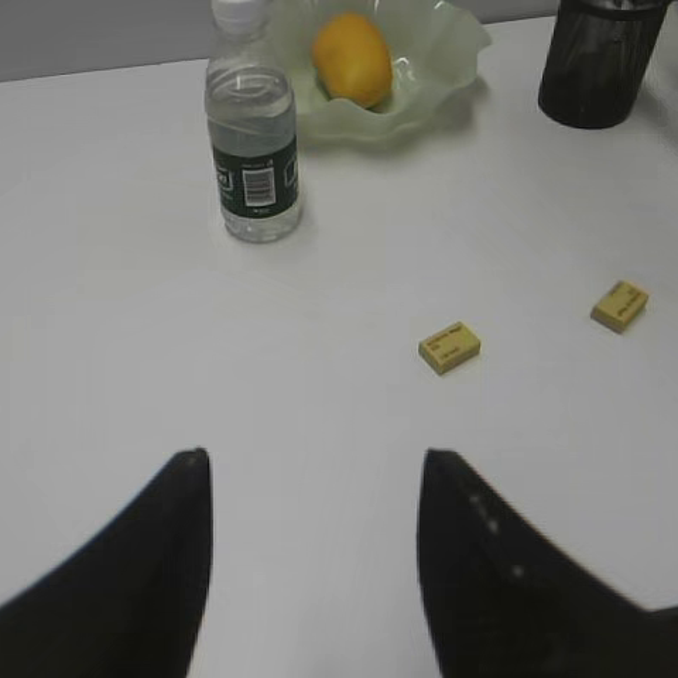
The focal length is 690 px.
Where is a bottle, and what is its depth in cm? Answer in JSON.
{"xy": [249, 99], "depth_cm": 42.9}
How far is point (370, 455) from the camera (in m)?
0.390
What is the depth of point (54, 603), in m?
0.073
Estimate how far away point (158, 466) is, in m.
0.391
